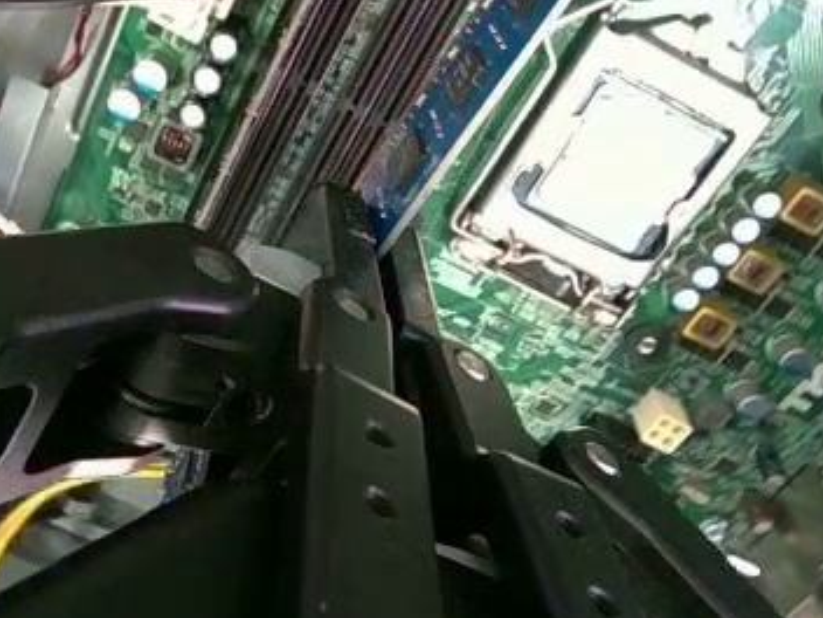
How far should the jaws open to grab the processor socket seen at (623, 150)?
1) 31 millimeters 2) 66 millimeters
2

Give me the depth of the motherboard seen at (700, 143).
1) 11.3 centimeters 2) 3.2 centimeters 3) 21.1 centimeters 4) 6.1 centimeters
3

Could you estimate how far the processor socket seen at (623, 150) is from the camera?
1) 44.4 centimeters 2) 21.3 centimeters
2

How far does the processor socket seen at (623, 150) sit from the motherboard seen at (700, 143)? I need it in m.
0.017 meters

